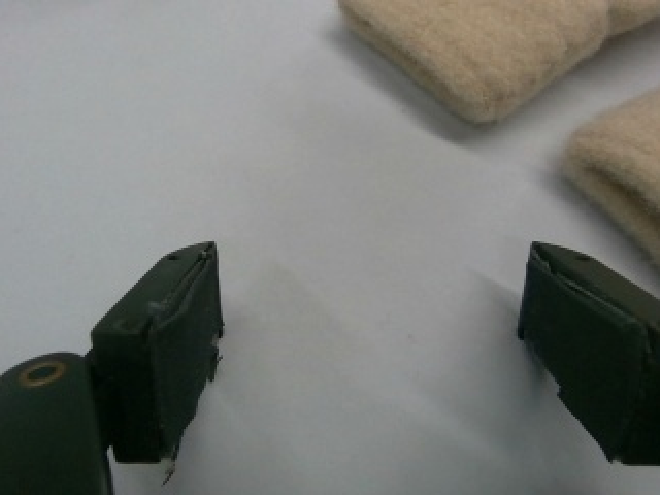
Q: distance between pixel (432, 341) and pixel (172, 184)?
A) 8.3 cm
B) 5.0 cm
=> A) 8.3 cm
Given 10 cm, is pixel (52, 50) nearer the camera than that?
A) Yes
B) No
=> B) No
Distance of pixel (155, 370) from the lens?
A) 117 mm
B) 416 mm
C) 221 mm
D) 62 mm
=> D) 62 mm
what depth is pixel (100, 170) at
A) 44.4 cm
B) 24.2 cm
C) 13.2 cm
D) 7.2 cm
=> C) 13.2 cm
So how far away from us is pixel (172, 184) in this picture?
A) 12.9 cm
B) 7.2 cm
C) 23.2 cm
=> A) 12.9 cm
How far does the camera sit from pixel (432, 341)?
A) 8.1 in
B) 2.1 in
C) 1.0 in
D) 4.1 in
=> D) 4.1 in
